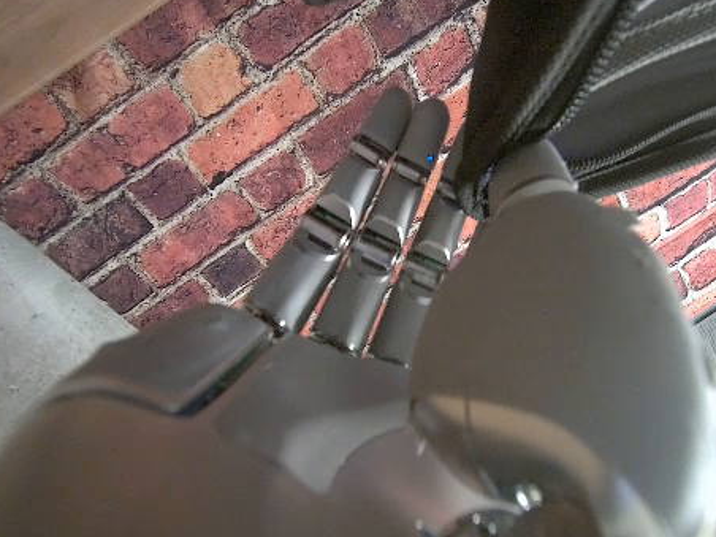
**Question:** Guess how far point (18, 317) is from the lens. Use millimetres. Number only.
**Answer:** 594

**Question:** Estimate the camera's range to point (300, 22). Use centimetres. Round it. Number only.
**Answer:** 49

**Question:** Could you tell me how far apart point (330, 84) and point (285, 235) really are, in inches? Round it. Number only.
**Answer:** 9

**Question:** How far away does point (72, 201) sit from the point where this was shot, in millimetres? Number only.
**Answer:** 571

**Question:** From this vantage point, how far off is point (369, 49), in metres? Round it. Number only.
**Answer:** 0.50

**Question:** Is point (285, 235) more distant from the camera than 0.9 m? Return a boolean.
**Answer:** False

